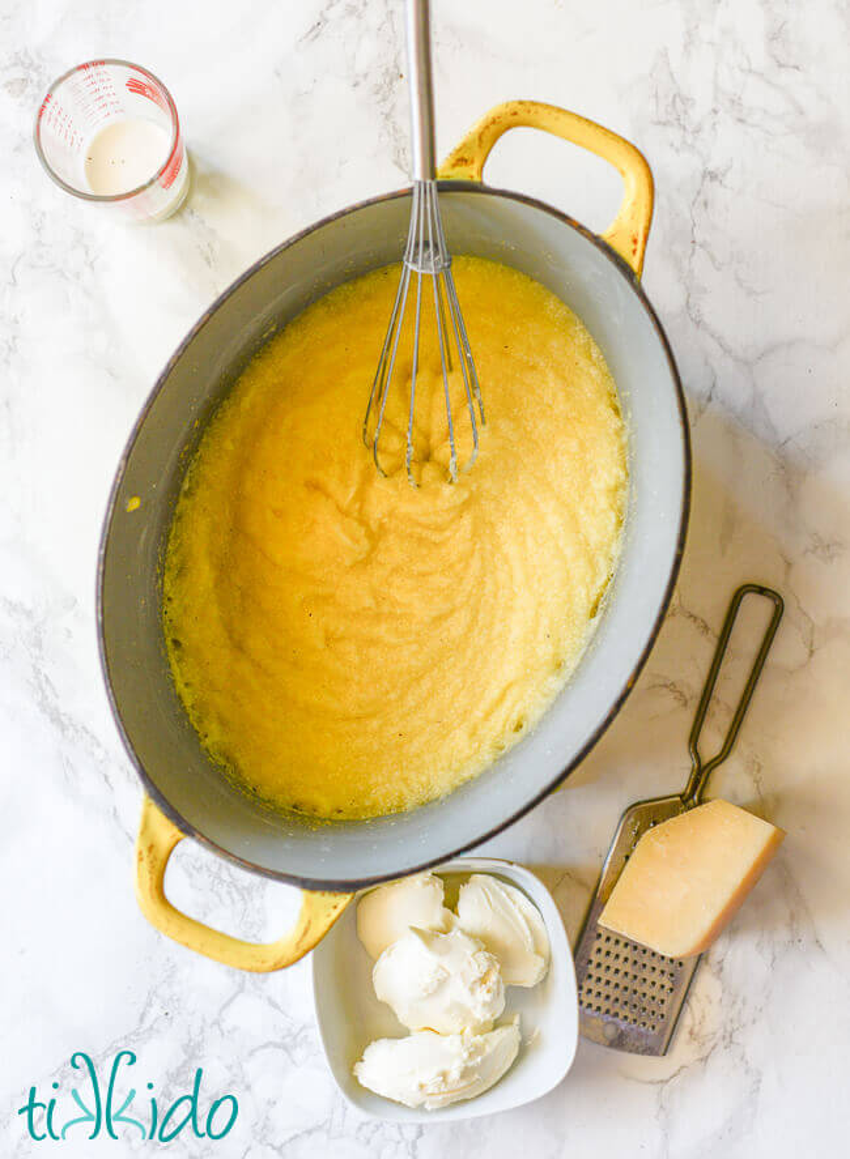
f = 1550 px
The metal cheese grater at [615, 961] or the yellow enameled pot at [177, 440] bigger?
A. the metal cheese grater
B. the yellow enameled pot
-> B
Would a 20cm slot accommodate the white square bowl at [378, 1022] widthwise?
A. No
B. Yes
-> B
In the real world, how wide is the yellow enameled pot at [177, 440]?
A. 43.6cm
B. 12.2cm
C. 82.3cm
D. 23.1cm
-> D
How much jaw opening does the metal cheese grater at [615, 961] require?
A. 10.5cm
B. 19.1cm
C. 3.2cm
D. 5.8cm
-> D
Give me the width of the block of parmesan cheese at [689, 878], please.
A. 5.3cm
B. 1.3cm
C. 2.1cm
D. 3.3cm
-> A
